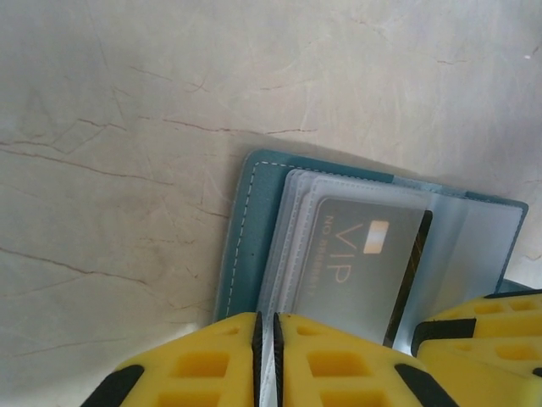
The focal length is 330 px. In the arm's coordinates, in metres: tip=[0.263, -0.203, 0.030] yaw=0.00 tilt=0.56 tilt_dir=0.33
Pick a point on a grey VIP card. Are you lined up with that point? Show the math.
Grey VIP card: at (354, 266)
Where the gripper would land: (245, 306)
Error right in the picture: about 0.032 m
Error up in the picture: about 0.011 m
Picture right, in the arm's axes = (cos(yaw), sin(yaw)) = (cos(0.00), sin(0.00)) = (1.000, 0.000)
Picture up, in the arm's axes = (-sin(yaw), cos(yaw)) = (0.000, 1.000)
Move = error right * picture right + error up * picture up = 0.032 * (1.000, 0.000) + 0.011 * (0.000, 1.000) = (0.032, 0.011) m
Target = tip + move = (0.263, -0.203) + (0.032, 0.011) = (0.295, -0.192) m
Distance to move = sqrt(0.032^2 + 0.011^2) = 0.034 m
Lined up (within 0.02 m)? 0.034 >= 0.02, so no
